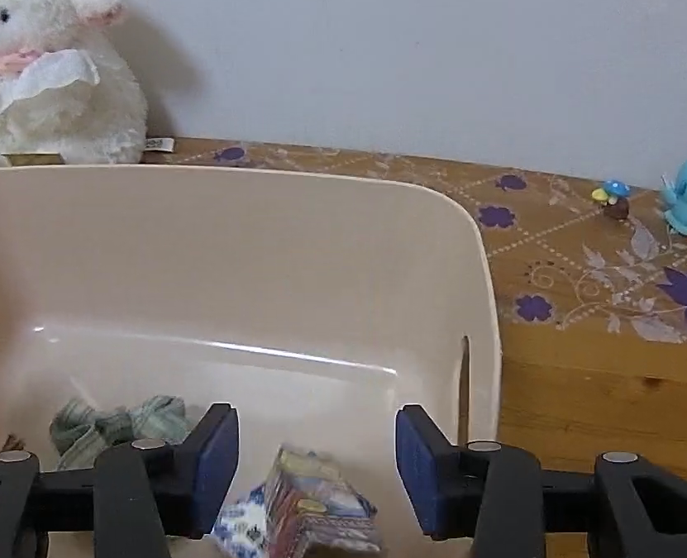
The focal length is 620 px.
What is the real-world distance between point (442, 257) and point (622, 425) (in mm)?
149

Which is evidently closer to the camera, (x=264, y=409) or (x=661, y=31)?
(x=264, y=409)

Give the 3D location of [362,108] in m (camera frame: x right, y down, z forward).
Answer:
(0.017, -0.149, 0.528)

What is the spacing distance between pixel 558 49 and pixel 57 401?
1.466 ft

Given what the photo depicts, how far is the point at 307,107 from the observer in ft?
1.768

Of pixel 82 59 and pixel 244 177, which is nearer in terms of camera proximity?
pixel 244 177

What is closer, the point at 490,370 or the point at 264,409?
the point at 490,370

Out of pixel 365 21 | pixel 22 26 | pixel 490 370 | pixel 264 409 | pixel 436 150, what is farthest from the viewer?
pixel 436 150

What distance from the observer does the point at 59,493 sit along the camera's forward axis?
82 mm

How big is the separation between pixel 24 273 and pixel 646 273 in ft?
1.409

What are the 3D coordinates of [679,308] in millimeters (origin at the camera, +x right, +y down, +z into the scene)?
(237, 21, 391)

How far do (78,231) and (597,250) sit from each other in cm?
35.9

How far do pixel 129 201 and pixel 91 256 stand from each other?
0.049 m

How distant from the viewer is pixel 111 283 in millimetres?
349

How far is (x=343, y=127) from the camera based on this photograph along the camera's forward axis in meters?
0.545

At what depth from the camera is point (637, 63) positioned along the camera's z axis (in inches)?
17.52

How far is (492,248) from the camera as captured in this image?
443 mm

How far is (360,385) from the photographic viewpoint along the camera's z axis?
341 millimetres

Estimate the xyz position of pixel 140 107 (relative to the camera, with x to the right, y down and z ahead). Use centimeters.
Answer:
(-17.8, -15.1, 50.9)

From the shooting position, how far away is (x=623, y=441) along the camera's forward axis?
0.311 meters

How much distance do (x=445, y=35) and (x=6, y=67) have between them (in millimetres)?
356

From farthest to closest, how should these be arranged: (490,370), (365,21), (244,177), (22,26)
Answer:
1. (365,21)
2. (22,26)
3. (244,177)
4. (490,370)

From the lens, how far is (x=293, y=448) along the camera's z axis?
1.019ft
